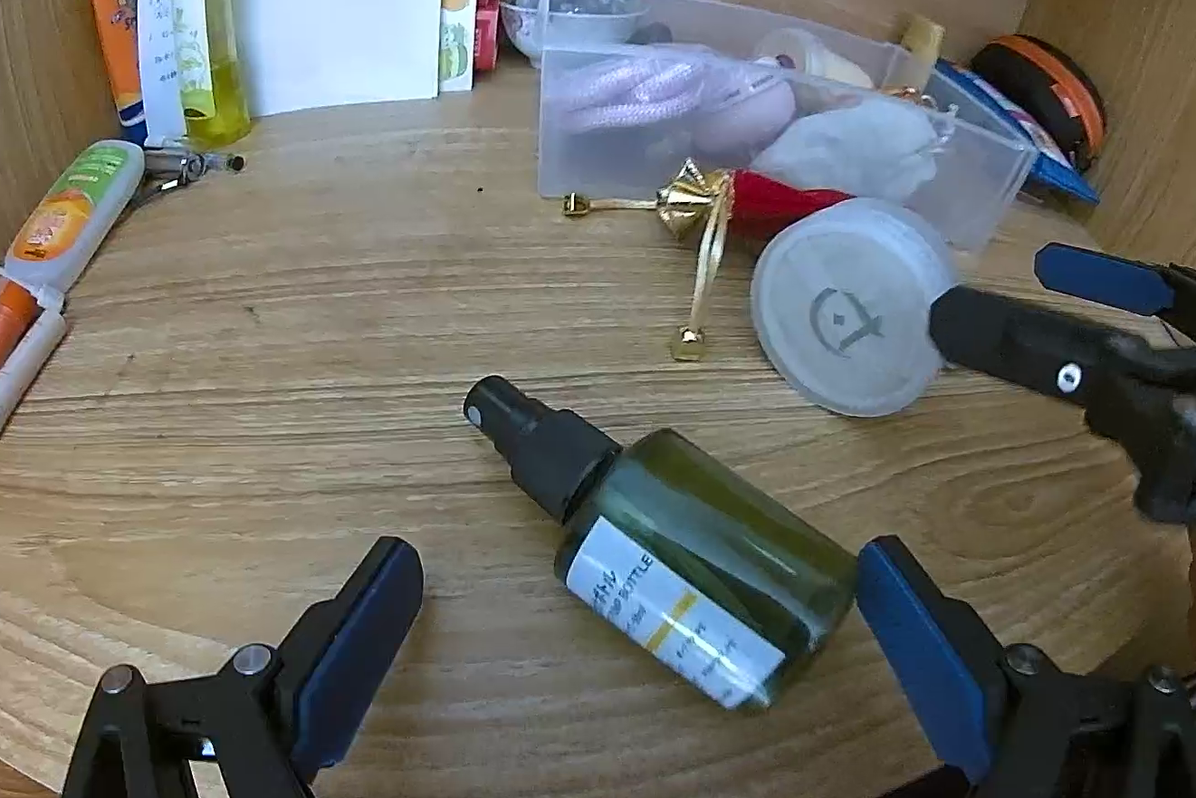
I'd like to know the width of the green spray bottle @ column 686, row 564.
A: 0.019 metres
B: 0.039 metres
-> B
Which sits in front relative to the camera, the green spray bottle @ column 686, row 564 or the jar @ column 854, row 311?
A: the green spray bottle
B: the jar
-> A
